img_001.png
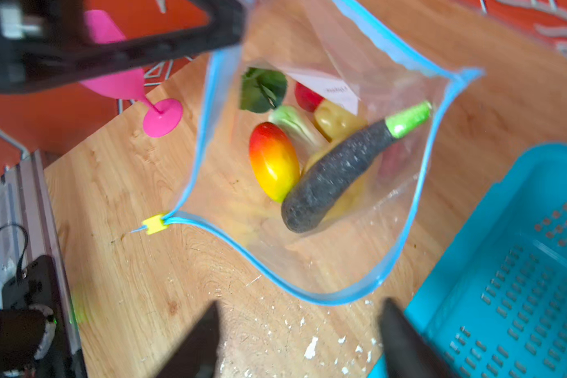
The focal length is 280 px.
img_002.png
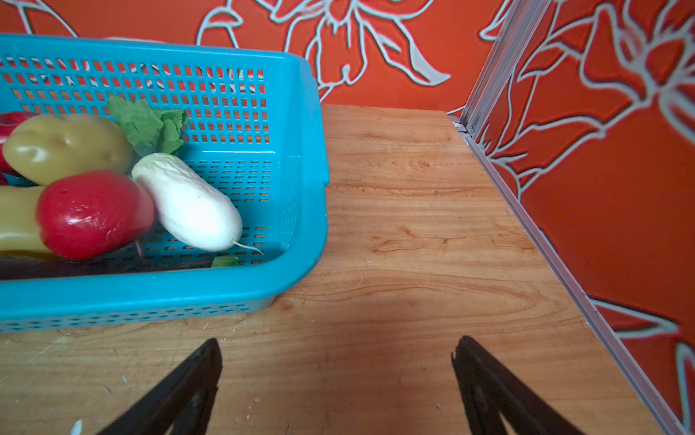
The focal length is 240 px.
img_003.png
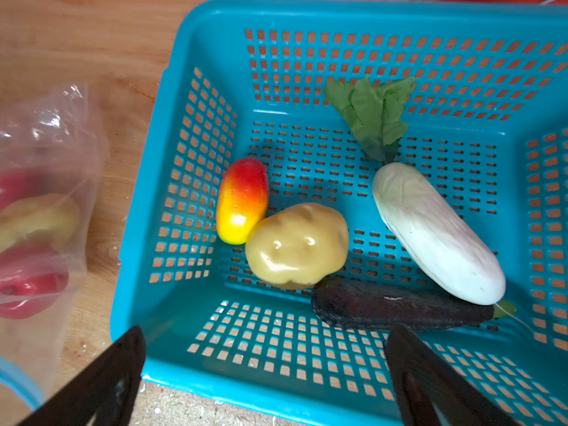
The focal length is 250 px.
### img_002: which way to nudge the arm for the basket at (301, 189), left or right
left

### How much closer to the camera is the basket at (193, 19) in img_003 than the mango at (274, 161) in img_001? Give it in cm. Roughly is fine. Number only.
7

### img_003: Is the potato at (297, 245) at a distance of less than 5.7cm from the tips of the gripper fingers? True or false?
false

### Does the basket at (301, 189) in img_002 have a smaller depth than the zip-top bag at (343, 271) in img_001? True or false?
true

